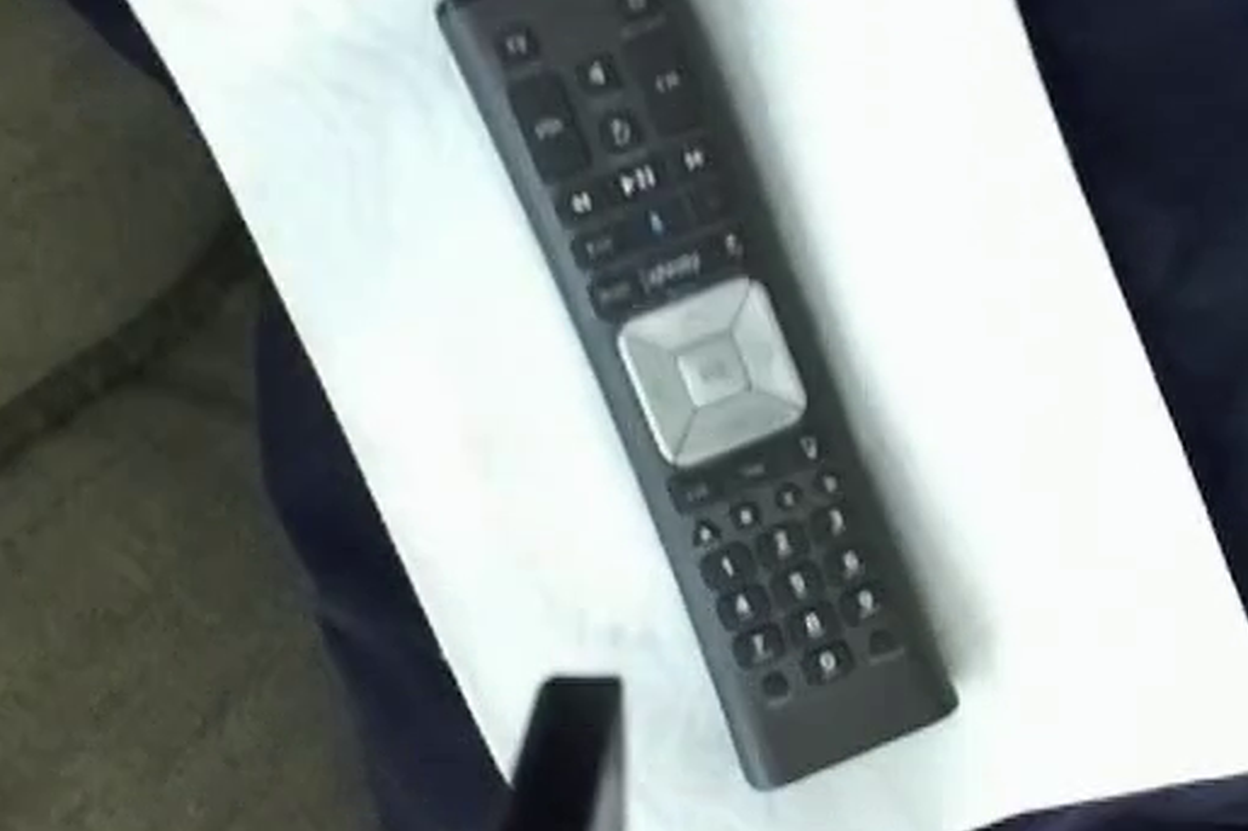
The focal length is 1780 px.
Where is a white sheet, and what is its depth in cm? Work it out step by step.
Position in the image: (992, 408)
Opposite edges: (357, 461), (1064, 149)
Size in pixels = sqrt((1064 - 357)^2 + (461 - 149)^2) = 773 px
True size ≈ 17.0 cm
Depth = focal length * true size / size in pixels = 1780 * 17.0 / 773 = 39.1 cm
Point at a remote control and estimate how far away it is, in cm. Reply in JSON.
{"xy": [713, 369], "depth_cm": 38.6}
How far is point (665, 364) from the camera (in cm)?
38.4
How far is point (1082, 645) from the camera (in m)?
0.411
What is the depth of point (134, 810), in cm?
45.4
